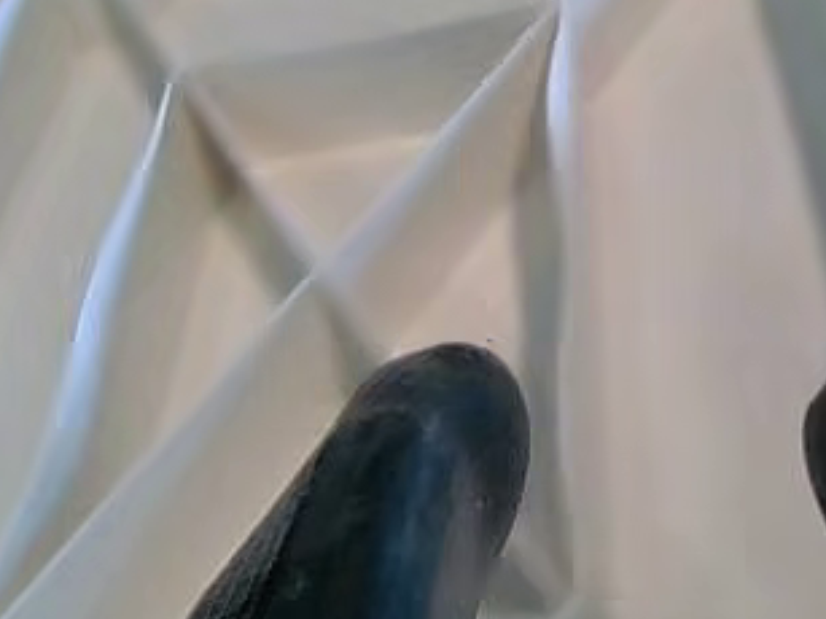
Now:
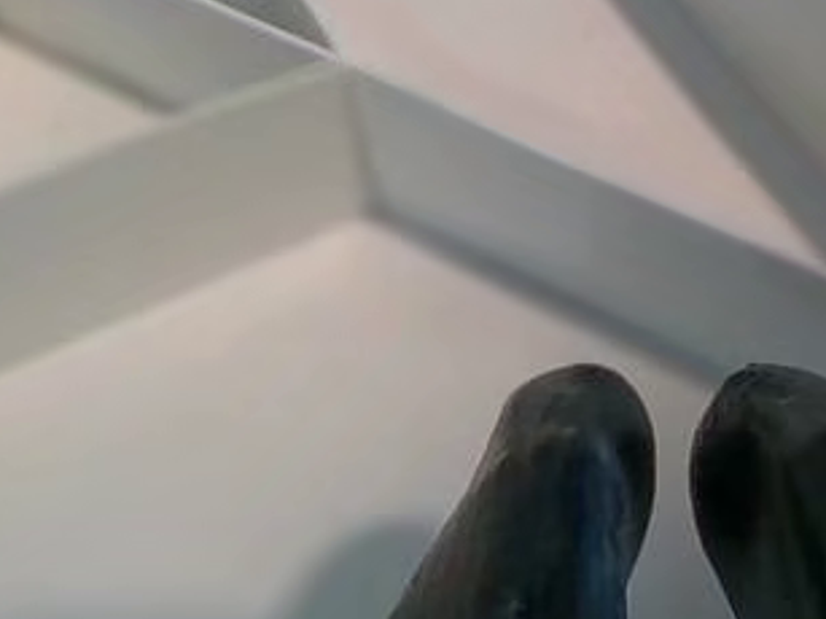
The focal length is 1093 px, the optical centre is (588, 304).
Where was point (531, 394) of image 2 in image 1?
on the gripper
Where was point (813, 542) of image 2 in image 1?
on the gripper
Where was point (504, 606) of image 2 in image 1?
on the gripper
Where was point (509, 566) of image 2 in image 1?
on the gripper
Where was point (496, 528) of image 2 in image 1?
on the gripper
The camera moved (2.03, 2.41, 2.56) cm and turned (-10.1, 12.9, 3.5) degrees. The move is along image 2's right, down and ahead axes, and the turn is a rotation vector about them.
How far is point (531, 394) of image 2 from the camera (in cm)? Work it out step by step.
Match in image 1: it moves with the camera, so can't triangulate
Depth by eye ≈ 9.4 cm
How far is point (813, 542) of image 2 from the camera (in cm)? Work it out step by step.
Match in image 1: it moves with the camera, so can't triangulate
Depth by eye ≈ 7.0 cm
